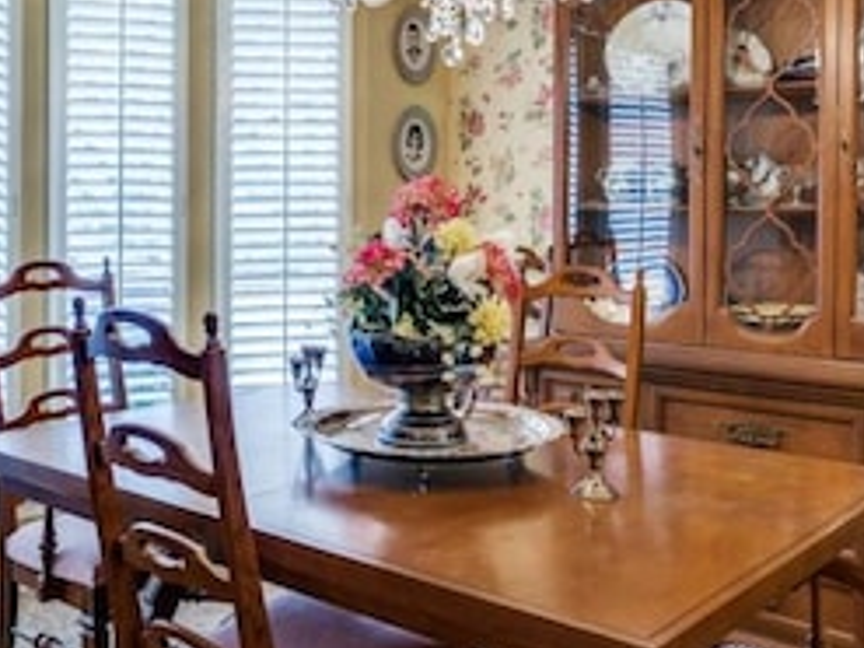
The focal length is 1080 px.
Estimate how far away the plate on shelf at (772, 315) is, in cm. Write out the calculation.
Edge pixels: (729, 312), (816, 312)
Real size ≈ 24.7 cm
Apparent size = 816 − 729 = 87 px
Depth = focal length × real size ÷ apparent size = 1080 × 24.7 ÷ 87 = 306.6 cm
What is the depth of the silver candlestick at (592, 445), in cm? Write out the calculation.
Edge pixels: (592, 388), (590, 501)
Real size ≈ 19.8 cm
Apparent size = √((592 − 590)² + (501 − 388)²) = 113 px
Depth = focal length × real size ÷ apparent size = 1080 × 19.8 ÷ 113 = 189.2 cm
